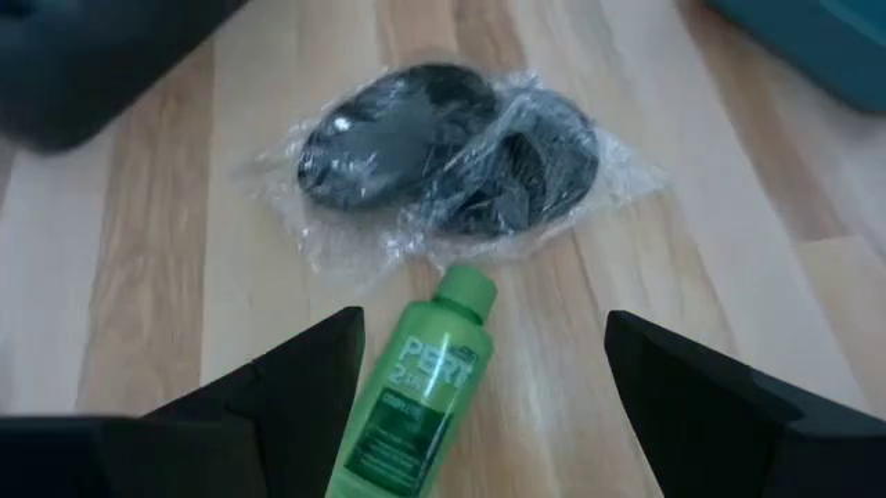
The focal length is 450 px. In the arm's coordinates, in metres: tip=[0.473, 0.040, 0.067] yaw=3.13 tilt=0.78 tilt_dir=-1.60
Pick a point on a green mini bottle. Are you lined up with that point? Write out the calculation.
Green mini bottle: at (410, 407)
Spot straight below the gripper: (470, 368)
Error right in the image ≈ -0.021 m
Error up in the image ≈ -0.013 m
Image right, in the arm's axes = (cos(yaw), sin(yaw)) = (cos(3.13), sin(3.13)) = (-1.000, 0.012)
Image up, in the arm's axes = (-sin(yaw), cos(yaw)) = (-0.012, -1.000)
Move = error right × image right + error up × image up = -0.021 × (-1.000, 0.012) + (-0.013) × (-0.012, -1.000) = (0.021, 0.013) m
Target = tip + move = (0.473, 0.040) + (0.021, 0.013) = (0.494, 0.053) m
Distance to move = √(0.021² + 0.013²) = 0.025 m
Lined up (within 0.02 m)? 0.025 ≥ 0.02, so no
